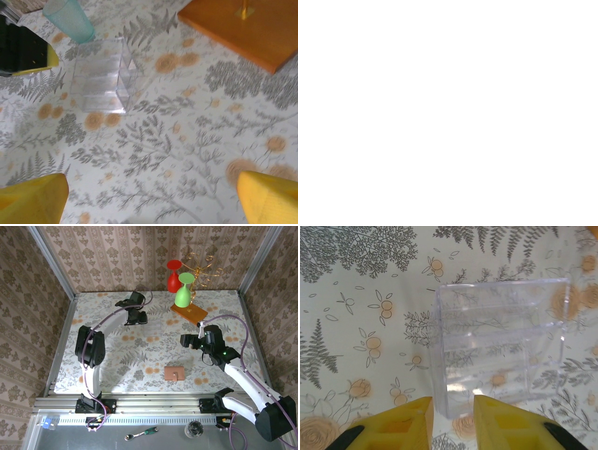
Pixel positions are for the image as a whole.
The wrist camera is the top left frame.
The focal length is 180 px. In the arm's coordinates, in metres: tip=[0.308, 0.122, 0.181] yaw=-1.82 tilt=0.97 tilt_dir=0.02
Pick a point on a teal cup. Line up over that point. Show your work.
Teal cup: at (70, 18)
Going straight down, the gripper lands at: (199, 195)
Error right in the picture ≈ -0.213 m
Error up in the picture ≈ 0.347 m
Picture right, in the arm's axes = (cos(yaw), sin(yaw)) = (cos(-1.82), sin(-1.82)) = (-0.247, -0.969)
Picture up, in the arm's axes = (-sin(yaw), cos(yaw)) = (0.969, -0.247)
Move = error right × picture right + error up × picture up = -0.213 × (-0.247, -0.969) + 0.347 × (0.969, -0.247) = (0.389, 0.121) m
Goal = tip + move = (0.308, 0.122) + (0.389, 0.121) = (0.697, 0.243) m
Length of the move = √(0.389² + 0.121²) = 0.407 m
Lined up already (within 0.02 m)? 0.407 ≥ 0.02, so no
